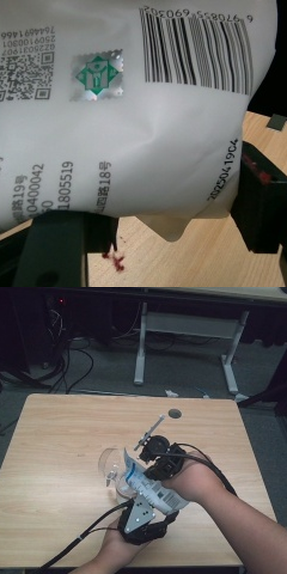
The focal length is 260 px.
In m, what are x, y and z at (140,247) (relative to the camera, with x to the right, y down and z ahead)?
(-0.002, 0.083, 0.207)

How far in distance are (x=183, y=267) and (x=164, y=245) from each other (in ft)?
0.073

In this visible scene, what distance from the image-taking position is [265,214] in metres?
0.069

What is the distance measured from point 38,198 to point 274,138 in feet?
1.135

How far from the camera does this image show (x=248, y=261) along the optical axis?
197 mm

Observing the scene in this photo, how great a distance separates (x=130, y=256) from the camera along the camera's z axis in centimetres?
19.9

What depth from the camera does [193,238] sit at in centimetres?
21.3

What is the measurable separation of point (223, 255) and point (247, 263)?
0.018 meters

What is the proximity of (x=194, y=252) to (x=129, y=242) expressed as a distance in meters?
0.052

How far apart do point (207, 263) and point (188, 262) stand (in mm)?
14

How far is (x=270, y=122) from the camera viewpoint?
0.371 m

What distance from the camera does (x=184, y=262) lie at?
0.643ft

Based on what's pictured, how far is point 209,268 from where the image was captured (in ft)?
0.630

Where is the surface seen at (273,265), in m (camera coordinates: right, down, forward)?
(0.098, 0.093, 0.193)

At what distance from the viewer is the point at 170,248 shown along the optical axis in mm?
206

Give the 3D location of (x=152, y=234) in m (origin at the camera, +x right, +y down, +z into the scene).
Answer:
(0.008, 0.076, 0.215)

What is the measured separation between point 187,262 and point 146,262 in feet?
0.101

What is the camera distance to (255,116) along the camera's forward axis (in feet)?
1.287
